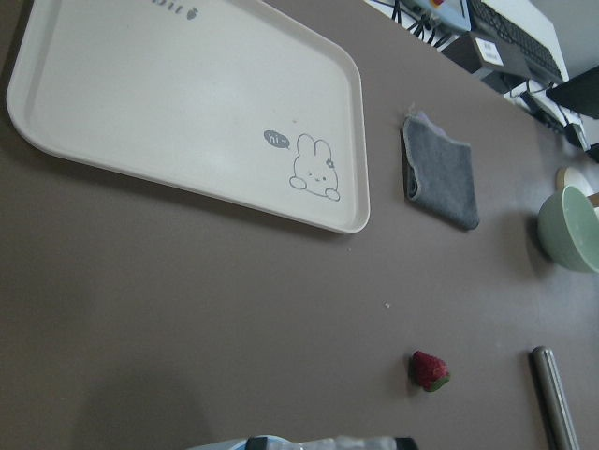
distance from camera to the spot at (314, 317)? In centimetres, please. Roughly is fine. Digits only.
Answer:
37
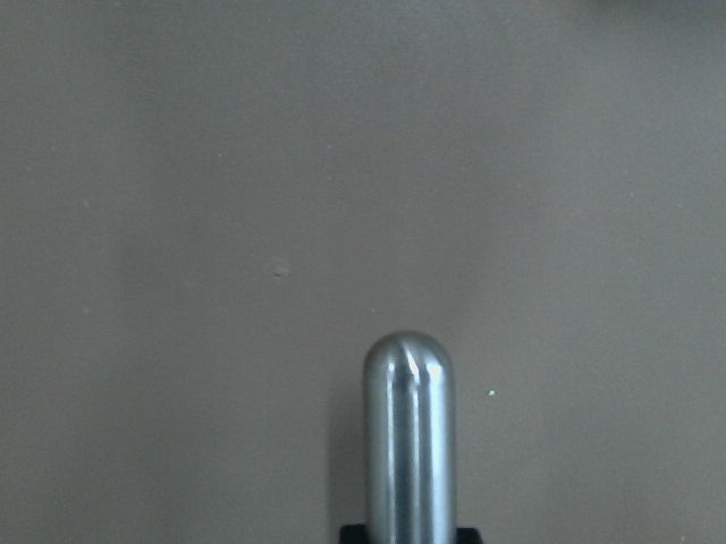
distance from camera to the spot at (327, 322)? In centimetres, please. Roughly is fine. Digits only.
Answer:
20
